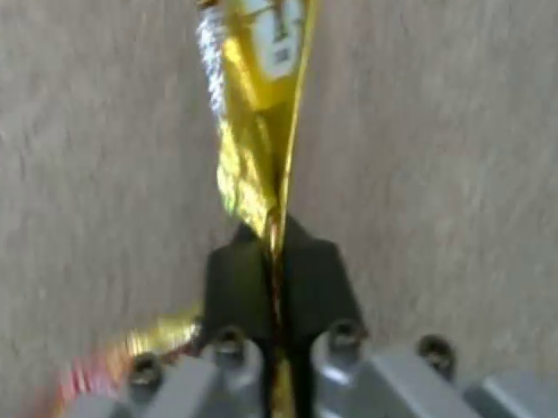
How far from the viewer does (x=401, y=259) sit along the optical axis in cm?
14.5

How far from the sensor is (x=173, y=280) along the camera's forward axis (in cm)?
13.9

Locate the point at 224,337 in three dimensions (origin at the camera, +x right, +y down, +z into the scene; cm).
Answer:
(-1.2, 2.0, 9.4)

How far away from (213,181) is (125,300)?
0.040 m

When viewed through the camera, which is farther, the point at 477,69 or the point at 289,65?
the point at 477,69

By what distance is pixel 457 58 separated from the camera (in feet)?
0.520

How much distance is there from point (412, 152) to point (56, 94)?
12.4 cm

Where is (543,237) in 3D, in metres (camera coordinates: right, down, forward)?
(0.084, 0.007, 0.149)

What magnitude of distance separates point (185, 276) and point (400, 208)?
0.071 m

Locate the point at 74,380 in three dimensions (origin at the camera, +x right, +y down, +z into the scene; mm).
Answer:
(-64, 40, 132)

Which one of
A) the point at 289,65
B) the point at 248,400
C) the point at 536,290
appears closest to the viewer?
the point at 248,400

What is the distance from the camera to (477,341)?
0.141 meters

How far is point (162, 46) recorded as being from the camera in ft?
0.502

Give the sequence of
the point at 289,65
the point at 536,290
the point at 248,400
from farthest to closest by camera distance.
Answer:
the point at 536,290
the point at 289,65
the point at 248,400

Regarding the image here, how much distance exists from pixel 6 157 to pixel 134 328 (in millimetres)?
64

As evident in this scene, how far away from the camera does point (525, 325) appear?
0.470 feet

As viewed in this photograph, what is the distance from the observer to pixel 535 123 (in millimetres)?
156

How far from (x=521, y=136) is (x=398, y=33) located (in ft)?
0.158

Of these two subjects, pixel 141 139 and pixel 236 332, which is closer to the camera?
pixel 236 332

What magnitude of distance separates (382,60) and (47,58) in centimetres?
12.0

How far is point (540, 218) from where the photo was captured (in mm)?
150

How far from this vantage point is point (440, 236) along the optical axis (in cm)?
14.7

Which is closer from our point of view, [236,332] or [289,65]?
[236,332]
